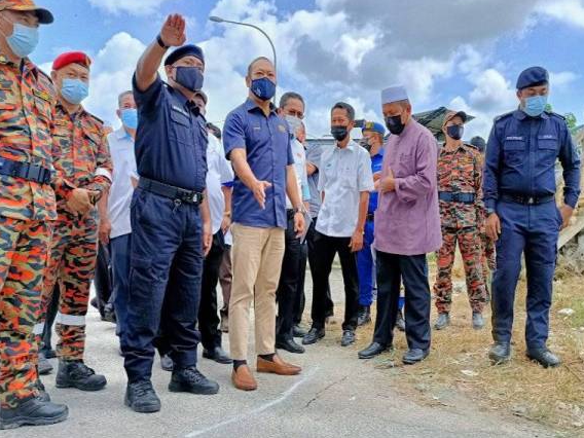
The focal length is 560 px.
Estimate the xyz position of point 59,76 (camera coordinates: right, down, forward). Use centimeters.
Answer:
(-149, -91, 355)

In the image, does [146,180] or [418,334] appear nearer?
[146,180]

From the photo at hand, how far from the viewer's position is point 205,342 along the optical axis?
175 inches

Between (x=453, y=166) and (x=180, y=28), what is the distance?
4088 mm

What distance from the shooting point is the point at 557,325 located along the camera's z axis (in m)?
5.64

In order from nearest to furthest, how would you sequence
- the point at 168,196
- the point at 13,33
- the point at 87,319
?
1. the point at 13,33
2. the point at 168,196
3. the point at 87,319

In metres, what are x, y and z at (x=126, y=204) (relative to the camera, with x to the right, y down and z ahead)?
(-1.24, -0.11, 4.19)

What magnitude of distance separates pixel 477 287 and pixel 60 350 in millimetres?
4141

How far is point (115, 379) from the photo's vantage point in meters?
3.75

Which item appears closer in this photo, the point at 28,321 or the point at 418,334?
the point at 28,321

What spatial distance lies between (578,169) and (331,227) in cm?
205

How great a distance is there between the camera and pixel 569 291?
23.6ft

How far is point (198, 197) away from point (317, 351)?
2.02 metres

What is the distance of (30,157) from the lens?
8.91 ft

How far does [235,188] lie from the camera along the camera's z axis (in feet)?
13.0

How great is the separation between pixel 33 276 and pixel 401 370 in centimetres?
262

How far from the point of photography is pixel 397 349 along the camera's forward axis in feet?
15.5

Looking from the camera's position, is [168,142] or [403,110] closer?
[168,142]

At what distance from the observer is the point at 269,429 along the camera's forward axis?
2.87 meters

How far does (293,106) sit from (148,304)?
265 cm

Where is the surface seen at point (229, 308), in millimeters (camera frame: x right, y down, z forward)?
(-428, 619, 3832)

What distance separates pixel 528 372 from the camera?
3.93 m

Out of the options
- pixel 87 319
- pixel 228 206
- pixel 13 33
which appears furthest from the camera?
pixel 87 319
